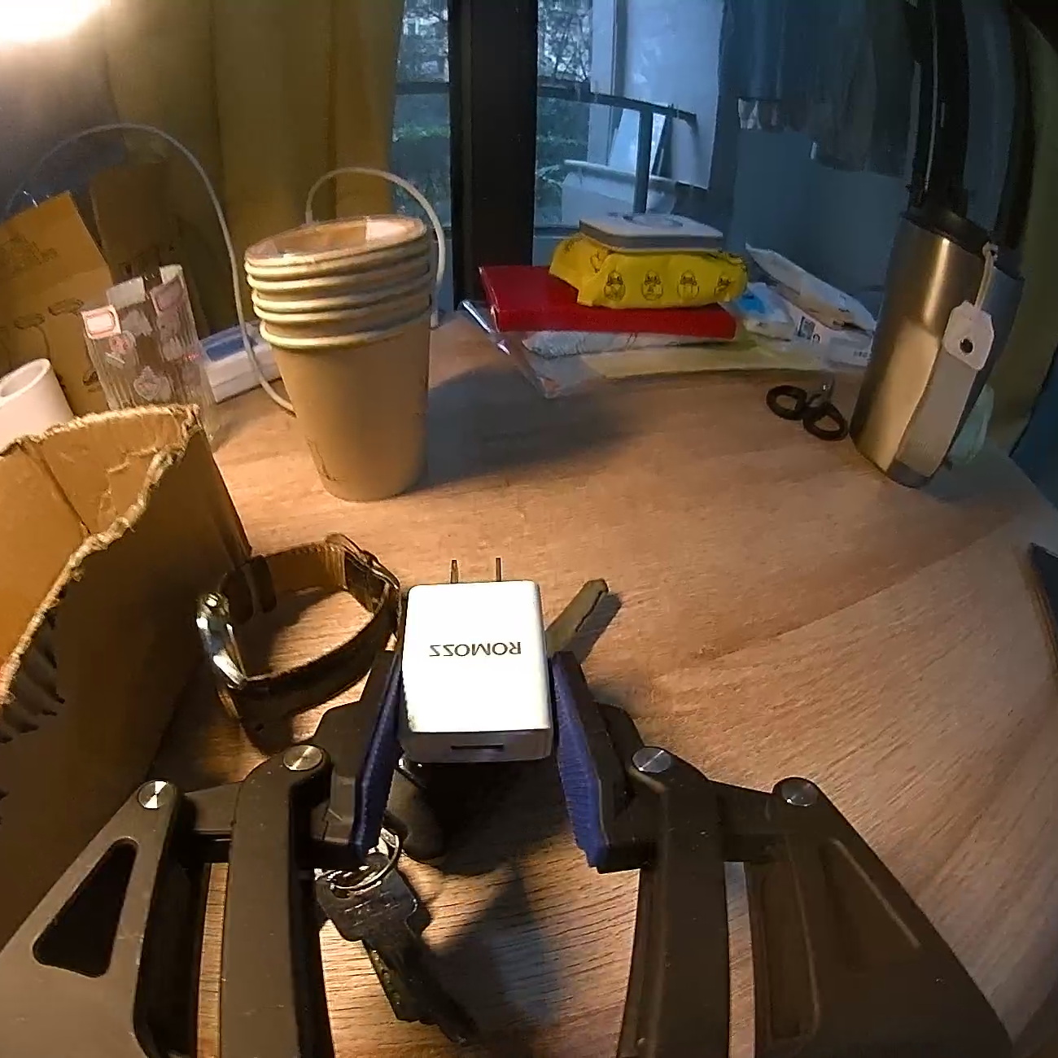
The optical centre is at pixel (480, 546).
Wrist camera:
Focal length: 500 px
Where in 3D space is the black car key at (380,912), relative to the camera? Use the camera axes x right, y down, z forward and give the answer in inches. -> (-0.9, 3.8, 3.9)
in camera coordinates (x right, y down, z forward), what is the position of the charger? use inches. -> (0.0, 1.2, 4.3)
